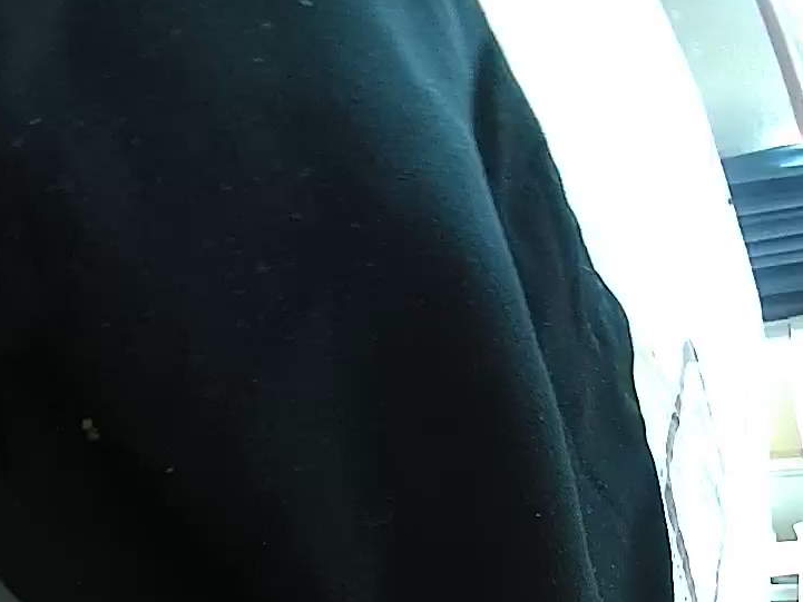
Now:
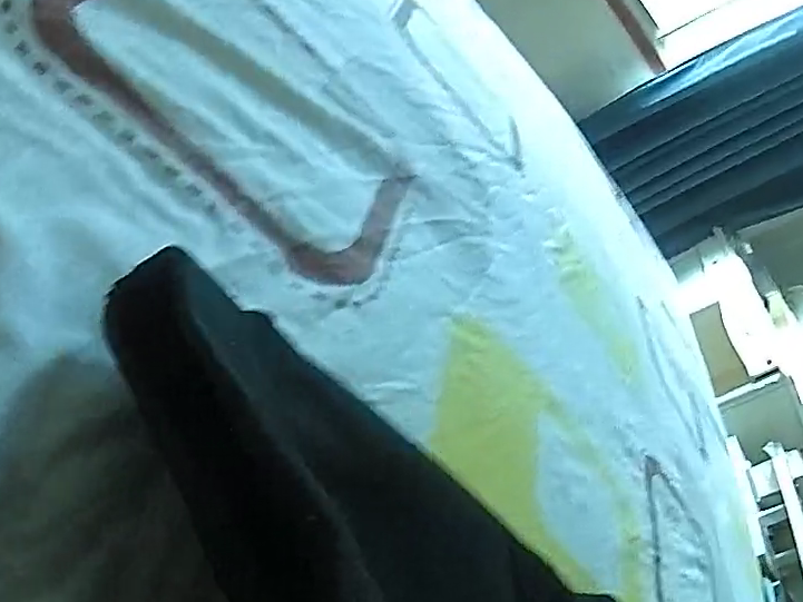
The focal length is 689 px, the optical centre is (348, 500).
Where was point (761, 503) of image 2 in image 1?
[775, 578]
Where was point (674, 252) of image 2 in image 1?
[769, 317]
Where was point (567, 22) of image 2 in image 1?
[731, 61]
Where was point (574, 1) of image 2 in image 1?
[744, 44]
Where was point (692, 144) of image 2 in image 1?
out of view
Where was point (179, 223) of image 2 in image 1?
out of view
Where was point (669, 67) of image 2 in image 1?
out of view
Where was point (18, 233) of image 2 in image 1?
out of view
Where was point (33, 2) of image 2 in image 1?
out of view
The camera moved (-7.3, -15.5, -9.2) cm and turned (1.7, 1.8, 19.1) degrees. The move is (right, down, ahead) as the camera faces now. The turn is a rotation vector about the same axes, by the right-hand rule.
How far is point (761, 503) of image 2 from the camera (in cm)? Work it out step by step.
Match in image 1: (775, 578)
Lens distortion: too large to triangulate
Estimated depth ~ 209.4 cm
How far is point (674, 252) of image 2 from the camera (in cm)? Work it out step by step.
Match in image 1: (769, 317)
Lens distortion: too large to triangulate
Estimated depth ~ 295.5 cm
